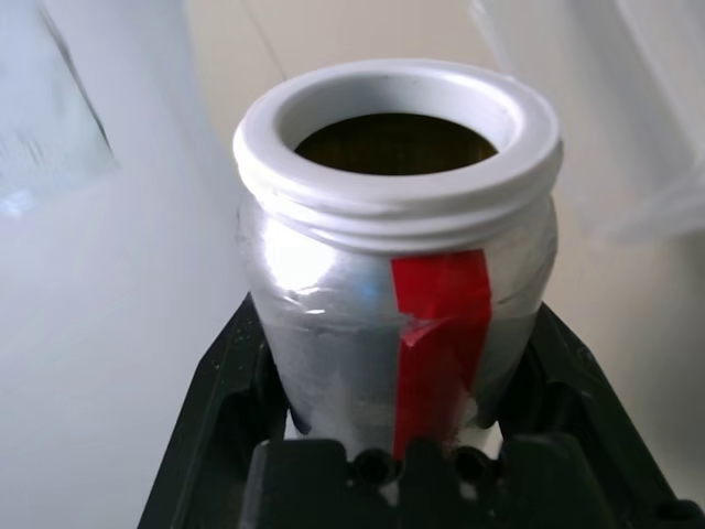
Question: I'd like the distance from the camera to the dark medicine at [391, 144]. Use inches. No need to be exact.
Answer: That's 3 inches.

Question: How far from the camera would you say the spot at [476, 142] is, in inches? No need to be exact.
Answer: I'd estimate 3 inches.

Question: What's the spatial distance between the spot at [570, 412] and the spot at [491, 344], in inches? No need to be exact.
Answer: That's roughly 1 inch.

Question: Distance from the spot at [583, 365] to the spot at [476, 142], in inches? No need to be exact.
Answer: Estimated: 2 inches.

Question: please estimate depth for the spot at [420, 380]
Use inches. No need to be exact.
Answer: Maybe 3 inches.

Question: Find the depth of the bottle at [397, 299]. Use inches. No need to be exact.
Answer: Looks like 2 inches.

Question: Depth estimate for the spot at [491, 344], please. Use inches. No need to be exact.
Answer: Maybe 3 inches.

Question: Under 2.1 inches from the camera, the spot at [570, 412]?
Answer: no

